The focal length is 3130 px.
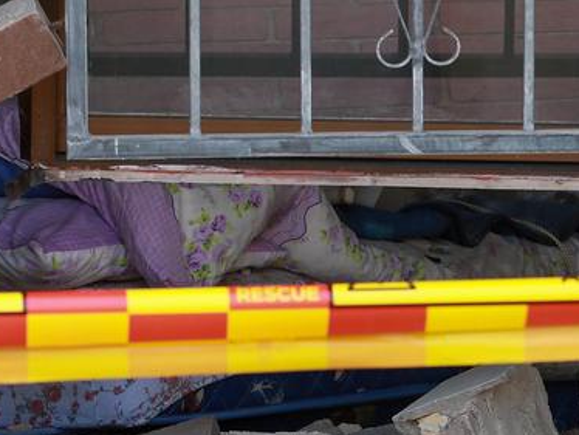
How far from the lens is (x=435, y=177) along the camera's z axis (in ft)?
20.7

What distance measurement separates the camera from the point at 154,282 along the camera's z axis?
282 inches

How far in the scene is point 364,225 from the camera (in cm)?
831

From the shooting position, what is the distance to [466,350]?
4.80 m

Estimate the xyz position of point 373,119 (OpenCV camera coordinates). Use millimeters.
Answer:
(169, -196, 6277)

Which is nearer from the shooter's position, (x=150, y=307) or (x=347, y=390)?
(x=150, y=307)

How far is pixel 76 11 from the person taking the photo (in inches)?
228

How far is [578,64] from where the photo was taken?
250 inches

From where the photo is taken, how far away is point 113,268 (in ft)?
23.8

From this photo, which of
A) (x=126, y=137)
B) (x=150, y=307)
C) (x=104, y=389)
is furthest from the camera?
(x=104, y=389)

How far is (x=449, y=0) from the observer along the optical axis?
630 cm

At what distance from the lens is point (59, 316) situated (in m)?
4.65

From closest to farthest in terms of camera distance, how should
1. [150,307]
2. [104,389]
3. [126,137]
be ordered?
[150,307], [126,137], [104,389]

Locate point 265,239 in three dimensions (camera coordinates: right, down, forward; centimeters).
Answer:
(-6, 5, 756)

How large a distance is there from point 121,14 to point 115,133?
27cm

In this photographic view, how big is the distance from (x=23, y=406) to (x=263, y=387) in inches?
26.3

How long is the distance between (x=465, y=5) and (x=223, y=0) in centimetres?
49

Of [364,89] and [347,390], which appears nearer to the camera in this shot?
[364,89]

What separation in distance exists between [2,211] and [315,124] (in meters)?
1.54

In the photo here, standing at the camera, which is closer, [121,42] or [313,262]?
[121,42]

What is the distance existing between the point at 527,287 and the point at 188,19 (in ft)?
5.53

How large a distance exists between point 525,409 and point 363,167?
59cm

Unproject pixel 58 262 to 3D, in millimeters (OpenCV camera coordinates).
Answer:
(-526, 102, 7107)
